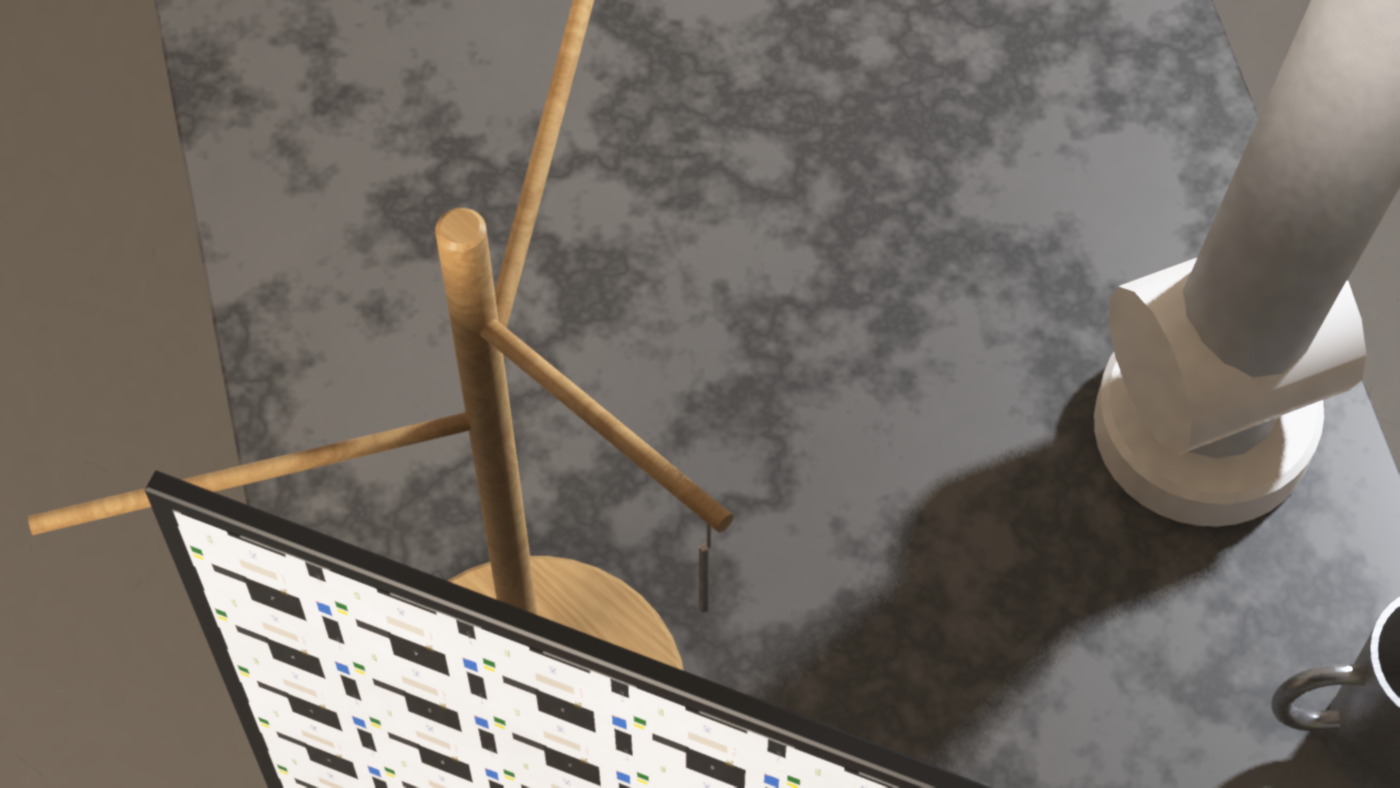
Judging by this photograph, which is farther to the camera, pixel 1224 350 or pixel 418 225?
pixel 418 225

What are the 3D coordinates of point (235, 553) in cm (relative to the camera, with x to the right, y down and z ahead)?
(-15.5, 5.3, 92.6)

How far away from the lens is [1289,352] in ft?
4.246

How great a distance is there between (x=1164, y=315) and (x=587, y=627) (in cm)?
32.2

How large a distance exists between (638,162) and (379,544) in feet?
0.863

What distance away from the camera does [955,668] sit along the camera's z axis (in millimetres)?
1382

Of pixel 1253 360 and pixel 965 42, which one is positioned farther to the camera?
pixel 965 42

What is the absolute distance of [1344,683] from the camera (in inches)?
50.65

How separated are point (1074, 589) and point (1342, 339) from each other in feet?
0.619

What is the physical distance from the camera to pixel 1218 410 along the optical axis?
1316 mm

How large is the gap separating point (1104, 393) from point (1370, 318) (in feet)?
3.334

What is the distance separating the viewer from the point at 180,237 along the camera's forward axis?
7.873 feet

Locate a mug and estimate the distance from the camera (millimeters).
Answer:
(1356, 707), 1308 millimeters

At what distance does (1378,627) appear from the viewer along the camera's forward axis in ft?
4.201

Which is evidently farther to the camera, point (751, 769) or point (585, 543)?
point (585, 543)

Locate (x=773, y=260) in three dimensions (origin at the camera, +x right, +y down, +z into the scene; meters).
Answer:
(0.039, -0.072, 1.490)

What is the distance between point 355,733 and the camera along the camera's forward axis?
105.0 centimetres

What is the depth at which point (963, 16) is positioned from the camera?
156.3cm
